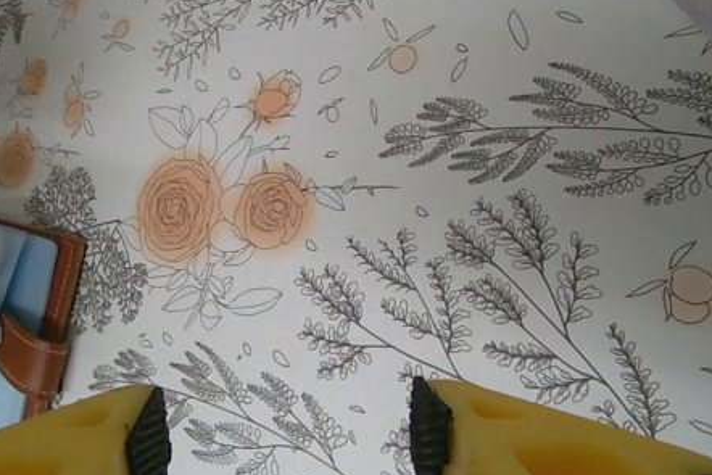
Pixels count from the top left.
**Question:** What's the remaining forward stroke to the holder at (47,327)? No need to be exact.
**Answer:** approx. 13 centimetres

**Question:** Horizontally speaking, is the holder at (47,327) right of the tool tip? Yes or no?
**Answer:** no

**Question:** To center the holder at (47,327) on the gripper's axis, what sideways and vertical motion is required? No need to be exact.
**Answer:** 9 centimetres left / 9 centimetres down

